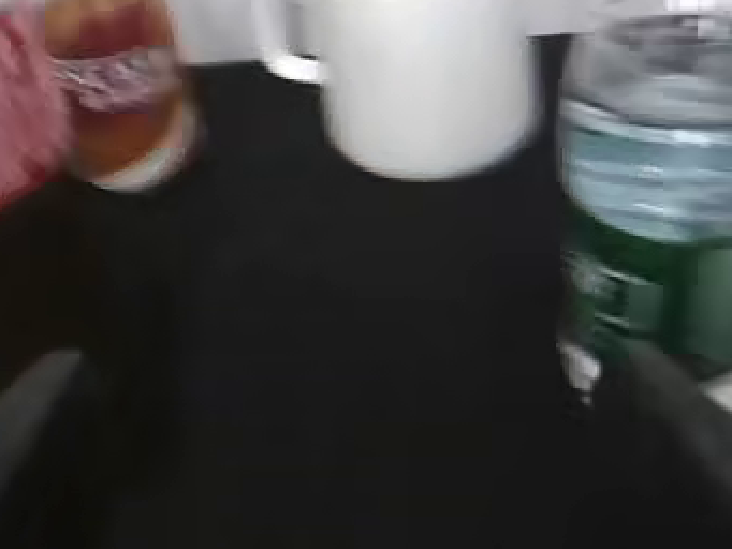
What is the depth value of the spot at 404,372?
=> 0.336m.
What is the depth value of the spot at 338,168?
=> 0.430m.
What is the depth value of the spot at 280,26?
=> 0.470m.
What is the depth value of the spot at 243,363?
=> 0.349m.
